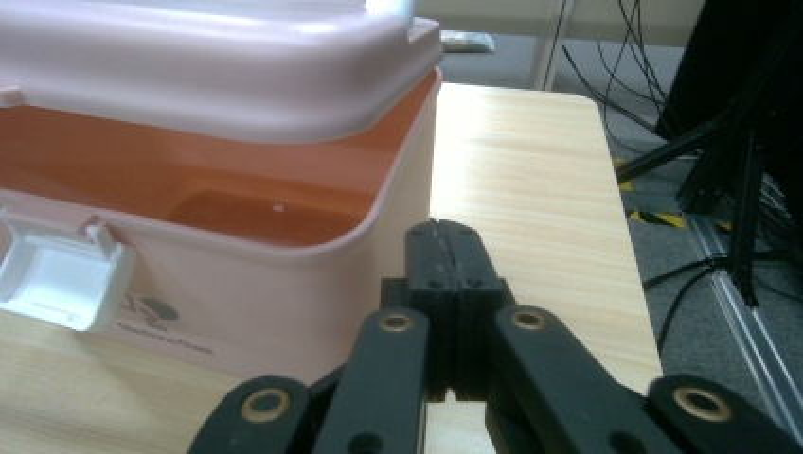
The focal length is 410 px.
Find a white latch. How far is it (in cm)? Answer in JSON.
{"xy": [69, 267], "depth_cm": 14.8}
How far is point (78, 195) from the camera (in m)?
0.250
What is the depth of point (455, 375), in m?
0.080
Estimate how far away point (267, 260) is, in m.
0.133
